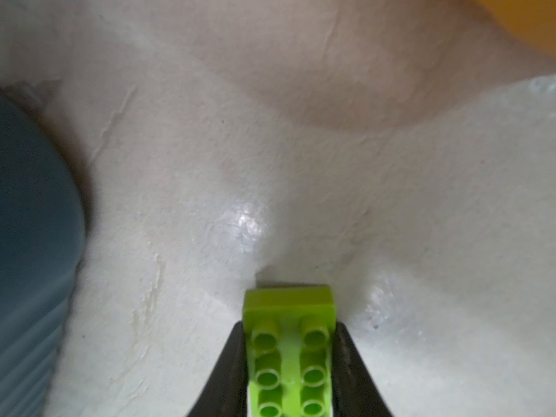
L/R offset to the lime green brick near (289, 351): Left: 0.3 cm
